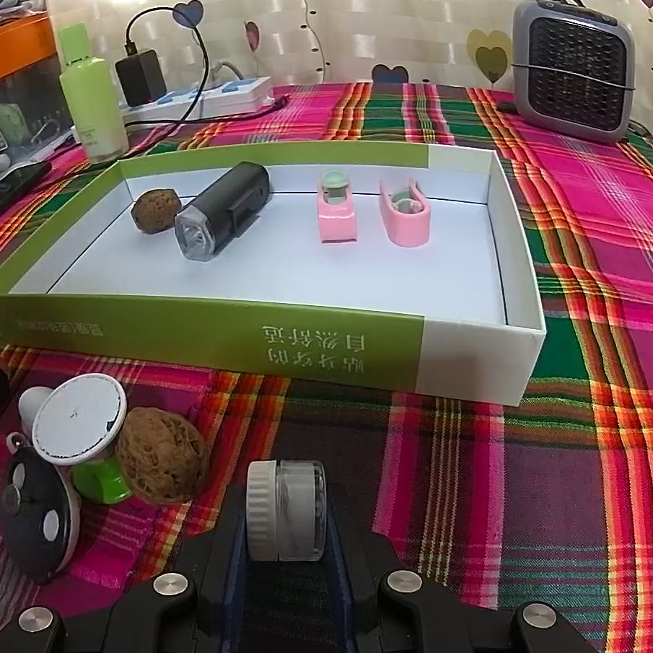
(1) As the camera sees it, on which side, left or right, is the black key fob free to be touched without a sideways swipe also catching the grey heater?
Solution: Left
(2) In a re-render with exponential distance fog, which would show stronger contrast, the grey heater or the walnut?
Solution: The walnut
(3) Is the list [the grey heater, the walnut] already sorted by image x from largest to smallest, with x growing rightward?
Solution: Yes
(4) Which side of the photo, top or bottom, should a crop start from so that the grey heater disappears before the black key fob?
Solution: Top
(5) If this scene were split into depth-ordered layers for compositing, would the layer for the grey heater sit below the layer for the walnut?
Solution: Yes
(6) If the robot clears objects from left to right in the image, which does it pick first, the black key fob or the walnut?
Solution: The black key fob
